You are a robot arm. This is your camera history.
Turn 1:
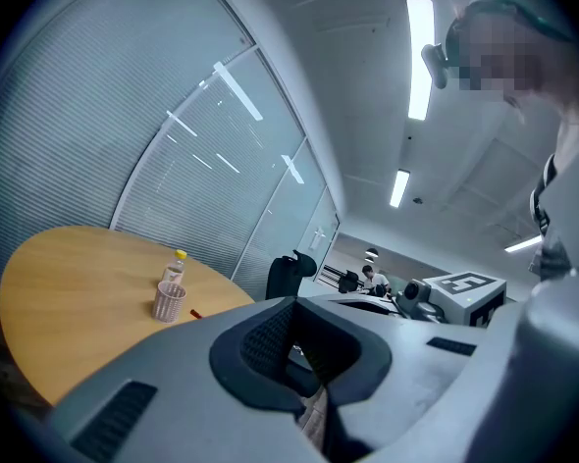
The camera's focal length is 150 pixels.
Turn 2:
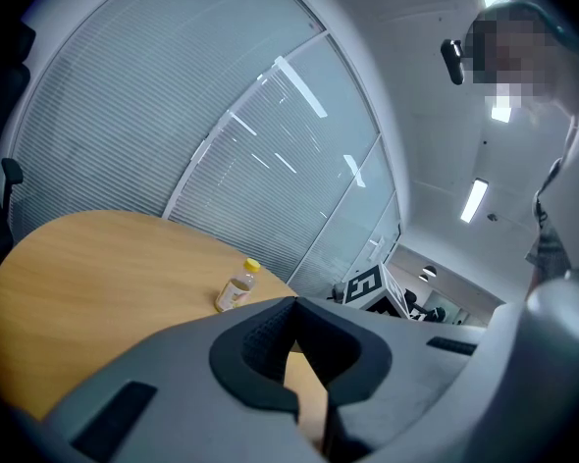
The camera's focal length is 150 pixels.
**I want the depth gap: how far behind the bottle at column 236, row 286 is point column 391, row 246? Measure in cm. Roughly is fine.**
260 cm

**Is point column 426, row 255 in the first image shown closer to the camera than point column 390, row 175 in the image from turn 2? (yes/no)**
no

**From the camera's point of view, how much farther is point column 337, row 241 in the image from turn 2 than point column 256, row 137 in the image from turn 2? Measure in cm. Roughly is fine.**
84 cm

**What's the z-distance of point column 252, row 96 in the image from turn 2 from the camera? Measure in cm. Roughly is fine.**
59 cm

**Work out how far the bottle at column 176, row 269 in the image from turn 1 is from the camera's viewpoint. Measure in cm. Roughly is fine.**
45 cm

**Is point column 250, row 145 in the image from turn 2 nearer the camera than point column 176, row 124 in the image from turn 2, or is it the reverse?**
point column 176, row 124 in the image from turn 2

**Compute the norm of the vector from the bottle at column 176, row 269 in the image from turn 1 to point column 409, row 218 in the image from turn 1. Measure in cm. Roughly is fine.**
490 cm

